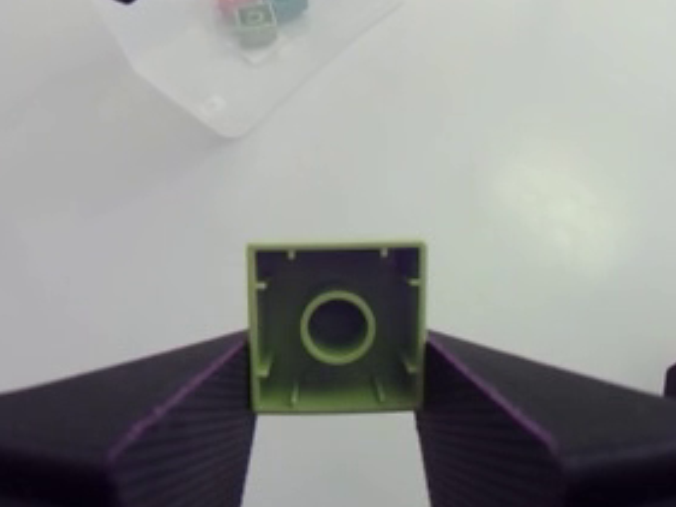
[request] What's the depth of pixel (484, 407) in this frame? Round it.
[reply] 3 inches
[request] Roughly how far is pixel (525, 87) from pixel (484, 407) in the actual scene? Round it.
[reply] 16 inches
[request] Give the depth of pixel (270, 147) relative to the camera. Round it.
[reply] 16 inches
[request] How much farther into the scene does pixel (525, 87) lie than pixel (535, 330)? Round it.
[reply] 3 inches
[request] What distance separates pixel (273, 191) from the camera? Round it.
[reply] 15 inches
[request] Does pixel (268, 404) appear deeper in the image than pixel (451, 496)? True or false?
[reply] true
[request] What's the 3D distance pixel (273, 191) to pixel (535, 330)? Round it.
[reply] 8 inches
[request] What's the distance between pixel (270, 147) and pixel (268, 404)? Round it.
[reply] 12 inches
